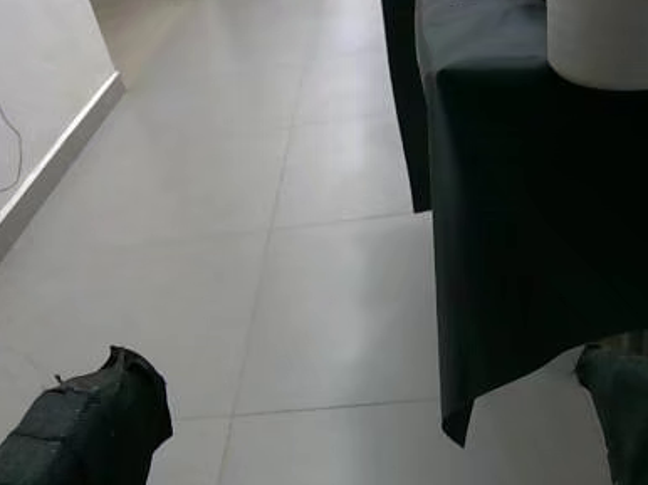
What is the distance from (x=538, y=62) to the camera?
0.284m

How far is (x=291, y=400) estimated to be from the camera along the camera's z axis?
1.089 m

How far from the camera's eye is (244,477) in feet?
3.222

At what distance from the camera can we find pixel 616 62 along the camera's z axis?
0.252 meters
